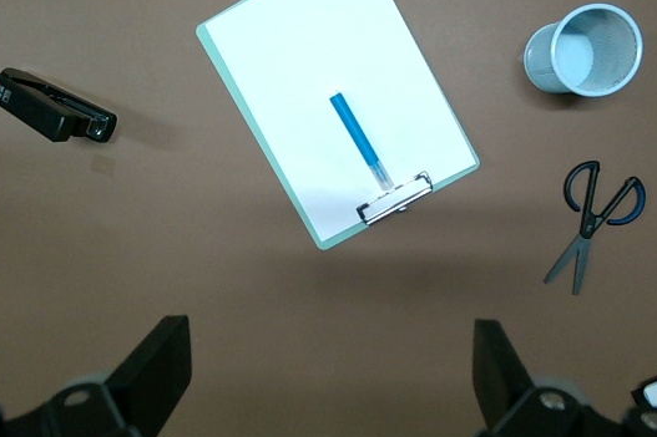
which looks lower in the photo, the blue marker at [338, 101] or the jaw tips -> The jaw tips
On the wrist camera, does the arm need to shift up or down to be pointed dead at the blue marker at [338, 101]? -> Up
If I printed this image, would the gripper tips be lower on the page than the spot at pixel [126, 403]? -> No
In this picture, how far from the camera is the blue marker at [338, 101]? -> 22.2 inches
